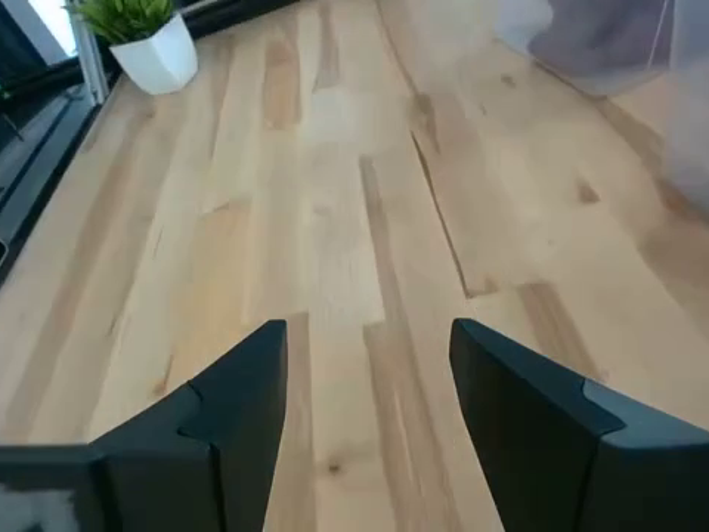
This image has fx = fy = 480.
object width the white pot:
8.4 cm
